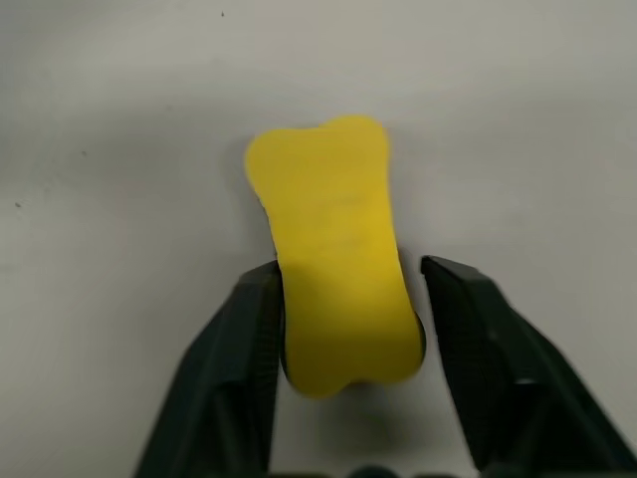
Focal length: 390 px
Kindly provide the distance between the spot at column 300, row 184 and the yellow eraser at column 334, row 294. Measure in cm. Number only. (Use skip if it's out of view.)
2.8
